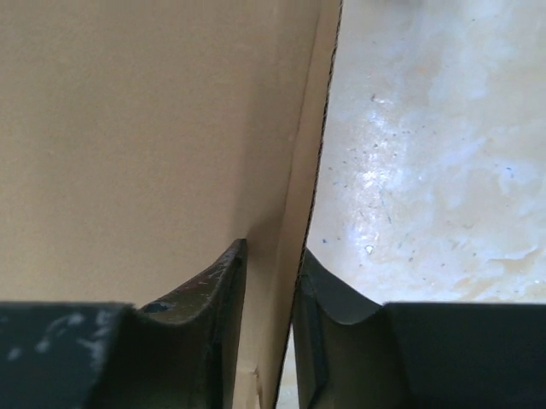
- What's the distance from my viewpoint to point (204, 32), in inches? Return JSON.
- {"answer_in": 5.8}
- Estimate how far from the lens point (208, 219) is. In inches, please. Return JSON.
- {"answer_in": 6.6}
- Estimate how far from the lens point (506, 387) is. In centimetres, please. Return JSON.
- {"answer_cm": 3.0}
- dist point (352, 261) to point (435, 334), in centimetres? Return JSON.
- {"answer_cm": 16.9}
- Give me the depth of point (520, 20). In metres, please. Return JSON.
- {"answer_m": 0.149}
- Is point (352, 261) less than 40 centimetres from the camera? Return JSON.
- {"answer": true}
